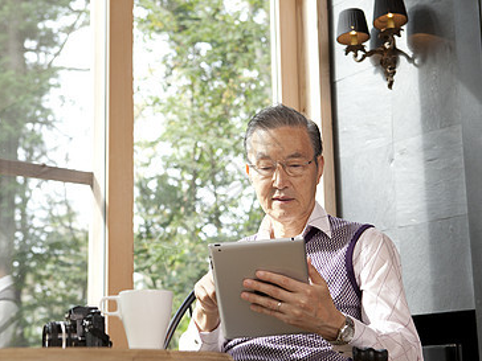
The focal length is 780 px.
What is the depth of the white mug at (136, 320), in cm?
136.1
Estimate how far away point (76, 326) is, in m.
1.354
